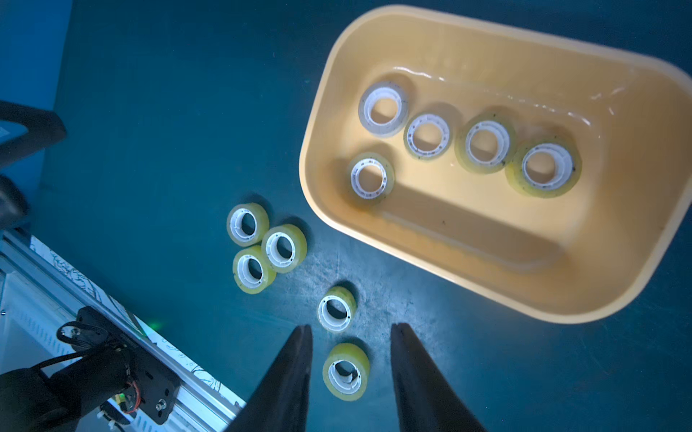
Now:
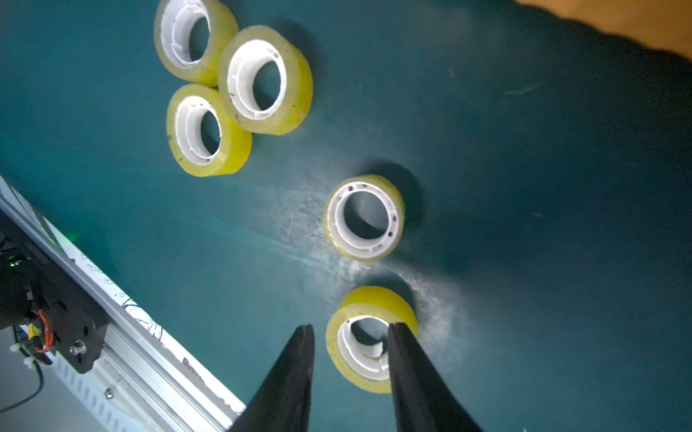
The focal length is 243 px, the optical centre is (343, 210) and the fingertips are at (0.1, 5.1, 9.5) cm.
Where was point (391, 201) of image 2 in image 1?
[349, 302]
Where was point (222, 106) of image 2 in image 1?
[263, 259]
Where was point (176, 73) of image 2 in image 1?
[238, 243]
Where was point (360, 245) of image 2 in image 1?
[335, 324]
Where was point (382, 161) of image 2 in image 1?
[343, 281]
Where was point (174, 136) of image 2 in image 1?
[236, 273]
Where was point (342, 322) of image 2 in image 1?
[330, 364]
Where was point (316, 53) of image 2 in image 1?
[309, 232]
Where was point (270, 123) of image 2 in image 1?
[287, 268]
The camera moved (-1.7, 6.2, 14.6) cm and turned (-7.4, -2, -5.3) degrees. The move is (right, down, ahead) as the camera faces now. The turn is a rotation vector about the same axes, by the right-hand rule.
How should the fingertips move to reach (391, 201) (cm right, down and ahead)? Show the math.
In image 1: (349, 302)
Lens distortion: small, but non-square pixels can throw off triangulation
Estimated depth ≈ 11.7 cm
Right of the camera = (x − centre x) × depth ÷ focal length = (391 − 343) × 11.7 ÷ 243 = 2.3 cm
Down from the camera = (y − centre y) × depth ÷ focal length = (201 − 210) × 11.7 ÷ 243 = -0.4 cm
Offset = (right, down, depth) − fingertips = (2.3, -0.4, 11.7) − (0.1, 5.1, 9.5) = (2.2, -5.5, 2.2) cm
If I closed now, would that point be between the fingertips? no
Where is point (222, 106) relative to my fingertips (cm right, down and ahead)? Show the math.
In image 1: (263, 259)
Lens distortion: small, but non-square pixels can throw off triangulation
Estimated depth ≈ 13.4 cm
Right of the camera ≈ -6.7 cm
Down from the camera ≈ -5.3 cm
Offset = (right, down, depth) − fingertips = (-6.7, -5.3, 13.4) − (0.1, 5.1, 9.5) = (-6.8, -10.4, 3.9) cm
If I closed now, would that point be between the fingertips? no
